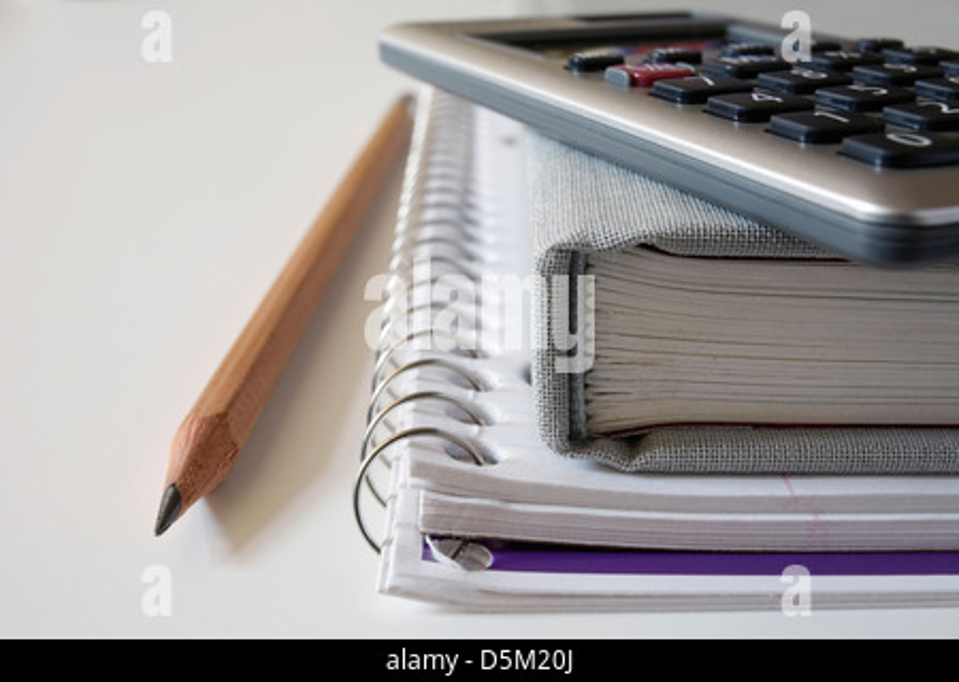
The camera depth at the metal spiral binding is 10.6 inches.
Physically, the red calculator button at pixel 644,73 is about 0.5 inches in length.
The black calculator button at pixel 823,126 appears at a camera distance of 7.9 inches.
Tip to tip, the black calculator button at pixel 823,126 measures about 0.6 inches.
